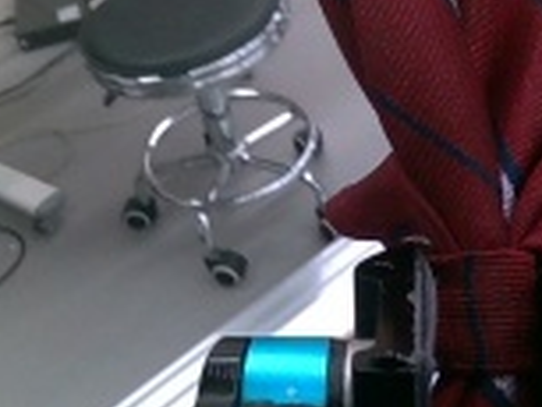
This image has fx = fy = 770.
The camera's distance to pixel (168, 313) comes out to 1.4 m.
The distance from the camera to pixel (115, 235) exceeds that to pixel (139, 345) by 0.2 m.
The distance separating pixel (164, 26) and pixel (115, 235) is roughly 0.5 m.
